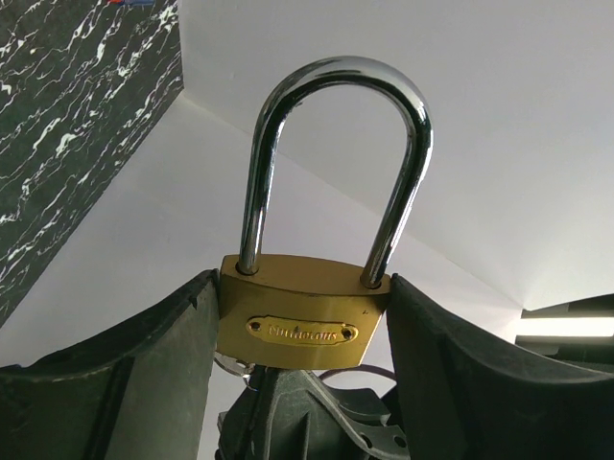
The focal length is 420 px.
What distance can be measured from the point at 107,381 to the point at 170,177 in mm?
878

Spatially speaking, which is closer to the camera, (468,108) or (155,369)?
(155,369)

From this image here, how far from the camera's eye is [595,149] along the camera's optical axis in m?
0.55

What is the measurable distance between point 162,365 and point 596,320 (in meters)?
2.67

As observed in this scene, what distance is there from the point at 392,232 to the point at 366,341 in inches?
1.73

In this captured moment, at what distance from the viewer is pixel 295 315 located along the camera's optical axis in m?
0.13

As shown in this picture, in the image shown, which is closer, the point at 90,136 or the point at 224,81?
the point at 90,136

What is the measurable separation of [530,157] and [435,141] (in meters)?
0.14

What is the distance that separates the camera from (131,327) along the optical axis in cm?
9.4

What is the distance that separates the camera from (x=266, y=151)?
0.11m

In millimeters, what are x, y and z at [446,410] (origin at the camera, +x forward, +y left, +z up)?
(84, -29, -37)

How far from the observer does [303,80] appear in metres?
0.10

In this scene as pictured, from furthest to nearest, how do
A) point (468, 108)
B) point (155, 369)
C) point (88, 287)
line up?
point (88, 287)
point (468, 108)
point (155, 369)

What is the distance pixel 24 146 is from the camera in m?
0.51

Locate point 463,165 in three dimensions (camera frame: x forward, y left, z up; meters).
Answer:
(0.703, -0.267, 0.110)

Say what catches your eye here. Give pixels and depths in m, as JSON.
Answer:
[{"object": "long steel shackle", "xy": [337, 72], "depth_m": 0.100}, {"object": "brass padlock", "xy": [303, 321], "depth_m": 0.135}]

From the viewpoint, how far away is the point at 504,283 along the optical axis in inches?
39.08

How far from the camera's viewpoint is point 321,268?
0.14m
